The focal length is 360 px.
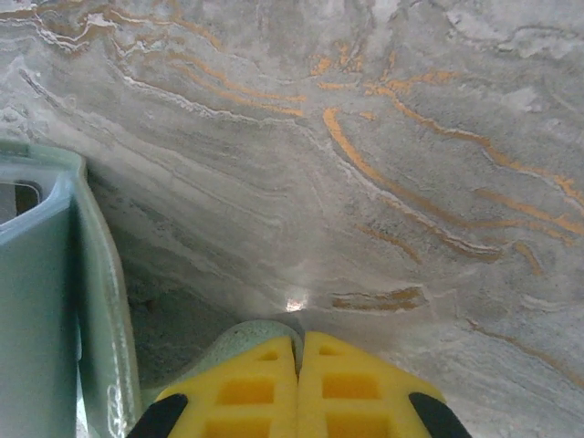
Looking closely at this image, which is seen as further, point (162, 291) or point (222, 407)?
point (162, 291)

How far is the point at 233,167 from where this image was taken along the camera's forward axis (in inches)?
3.94

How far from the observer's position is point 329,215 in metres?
0.093

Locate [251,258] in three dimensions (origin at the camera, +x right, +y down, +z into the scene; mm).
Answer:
(-12, 11, 104)

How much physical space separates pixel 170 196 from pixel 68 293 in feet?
0.133

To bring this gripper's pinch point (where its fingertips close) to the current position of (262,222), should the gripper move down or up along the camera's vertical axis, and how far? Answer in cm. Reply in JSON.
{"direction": "up", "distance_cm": 3.5}

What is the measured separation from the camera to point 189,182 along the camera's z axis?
10.6 centimetres

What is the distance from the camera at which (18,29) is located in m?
0.119

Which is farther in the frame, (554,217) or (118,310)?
(118,310)

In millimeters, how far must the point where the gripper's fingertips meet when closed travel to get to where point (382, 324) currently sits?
24

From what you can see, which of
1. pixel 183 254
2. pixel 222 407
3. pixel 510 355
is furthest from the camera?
pixel 183 254

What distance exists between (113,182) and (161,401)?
7.9 cm

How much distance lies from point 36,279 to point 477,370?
0.111m

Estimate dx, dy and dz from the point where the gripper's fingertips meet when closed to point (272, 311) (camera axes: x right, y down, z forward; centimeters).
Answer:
(-0.7, -0.8, 1.1)

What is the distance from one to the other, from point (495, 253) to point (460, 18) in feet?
0.170

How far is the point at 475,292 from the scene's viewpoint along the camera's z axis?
84mm

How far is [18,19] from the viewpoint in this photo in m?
0.118

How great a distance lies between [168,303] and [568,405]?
11.2cm

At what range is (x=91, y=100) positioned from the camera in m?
0.114

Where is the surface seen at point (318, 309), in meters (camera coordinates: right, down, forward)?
(0.007, 0.025, 0.099)

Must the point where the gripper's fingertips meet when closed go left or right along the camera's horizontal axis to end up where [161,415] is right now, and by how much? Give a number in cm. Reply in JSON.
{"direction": "left", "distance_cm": 2.3}

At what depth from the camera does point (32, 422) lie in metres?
0.096

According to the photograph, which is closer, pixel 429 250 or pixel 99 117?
pixel 429 250

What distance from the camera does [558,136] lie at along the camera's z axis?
0.072 m

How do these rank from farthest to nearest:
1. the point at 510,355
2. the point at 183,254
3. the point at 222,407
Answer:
the point at 183,254
the point at 510,355
the point at 222,407

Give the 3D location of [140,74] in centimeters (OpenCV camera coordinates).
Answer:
(-4.6, -4.3, 10.5)

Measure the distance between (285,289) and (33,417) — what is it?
0.250 ft
